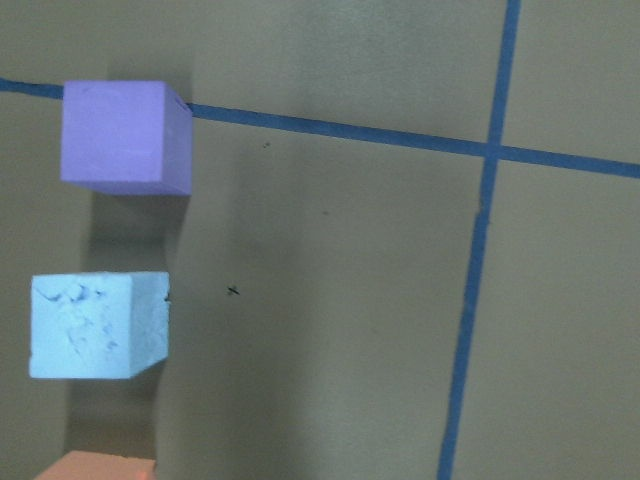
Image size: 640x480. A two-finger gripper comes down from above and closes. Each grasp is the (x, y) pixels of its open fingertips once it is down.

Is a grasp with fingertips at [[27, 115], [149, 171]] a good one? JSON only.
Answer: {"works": false, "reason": "finger_hits_object"}

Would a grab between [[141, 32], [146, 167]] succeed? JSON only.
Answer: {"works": false, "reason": "finger_hits_object"}

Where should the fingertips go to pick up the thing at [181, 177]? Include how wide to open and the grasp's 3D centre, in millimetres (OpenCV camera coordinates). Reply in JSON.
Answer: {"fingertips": [[135, 75], [137, 211]], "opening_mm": 89, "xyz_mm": [-119, -62, 299]}

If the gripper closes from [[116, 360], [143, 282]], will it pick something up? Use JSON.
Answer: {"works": false, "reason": "too_narrow"}

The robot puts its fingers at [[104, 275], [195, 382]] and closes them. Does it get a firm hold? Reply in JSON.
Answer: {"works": false, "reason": "finger_hits_object"}

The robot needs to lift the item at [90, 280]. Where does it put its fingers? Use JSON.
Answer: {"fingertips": [[61, 265], [159, 366]]}

